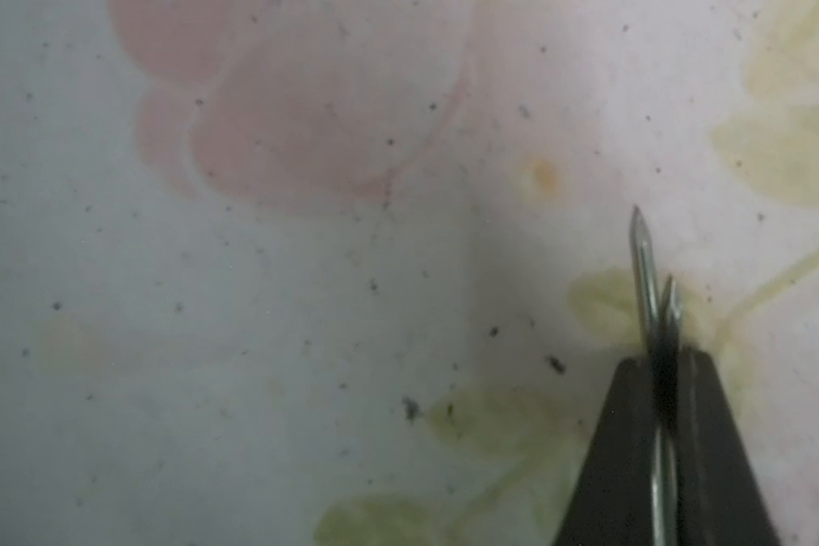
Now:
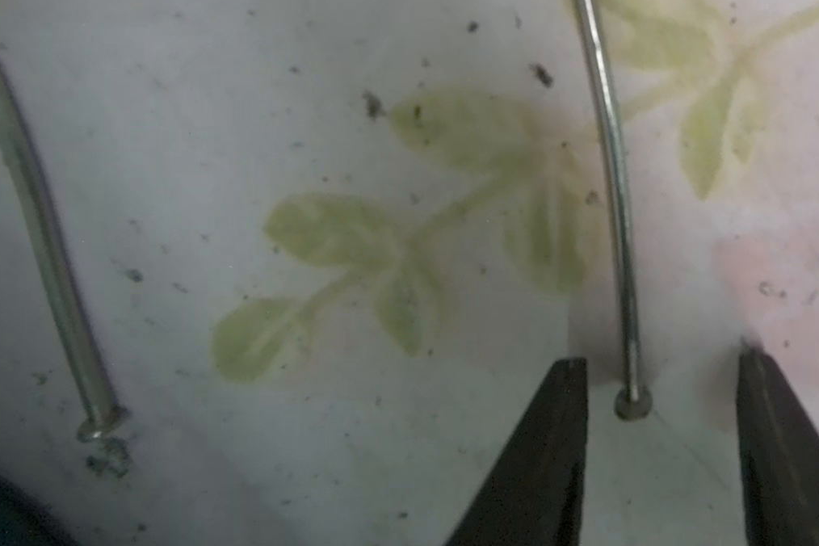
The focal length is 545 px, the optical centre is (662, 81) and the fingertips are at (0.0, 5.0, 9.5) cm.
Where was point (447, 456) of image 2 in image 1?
out of view
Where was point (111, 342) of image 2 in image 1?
out of view
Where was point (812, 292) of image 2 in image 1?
out of view
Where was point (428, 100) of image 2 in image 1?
[459, 398]
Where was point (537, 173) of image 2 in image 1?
[558, 451]
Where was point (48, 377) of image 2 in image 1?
out of view
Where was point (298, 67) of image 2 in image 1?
[346, 383]
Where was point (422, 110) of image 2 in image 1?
[454, 407]
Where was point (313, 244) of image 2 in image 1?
[358, 545]
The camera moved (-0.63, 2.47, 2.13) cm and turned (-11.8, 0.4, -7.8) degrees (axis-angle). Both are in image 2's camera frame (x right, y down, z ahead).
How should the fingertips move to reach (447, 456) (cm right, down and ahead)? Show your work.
In image 1: out of view, so can't triangulate
Depth ≈ 10.9 cm
Right of the camera ≈ -4.3 cm
Down from the camera ≈ 7.0 cm
From the fingertips = (right, down, depth) - fingertips = (-4.3, 7.0, 10.9) - (0.0, 5.0, 9.5) = (-4.3, 2.0, 1.4) cm
Between the fingers? no
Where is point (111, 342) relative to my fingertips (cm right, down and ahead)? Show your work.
In image 1: out of view, so can't triangulate
Depth ≈ 10.7 cm
Right of the camera ≈ -10.9 cm
Down from the camera ≈ 4.8 cm
From the fingertips = (right, down, depth) - fingertips = (-10.9, 4.8, 10.7) - (0.0, 5.0, 9.5) = (-10.9, -0.2, 1.2) cm
Between the fingers? no
